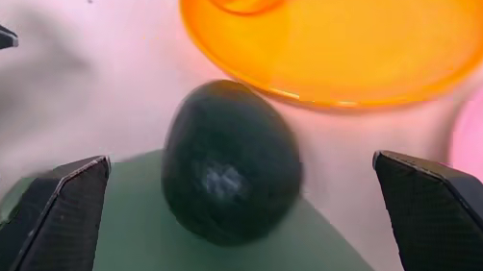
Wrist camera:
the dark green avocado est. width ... 6 cm
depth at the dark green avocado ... 14 cm
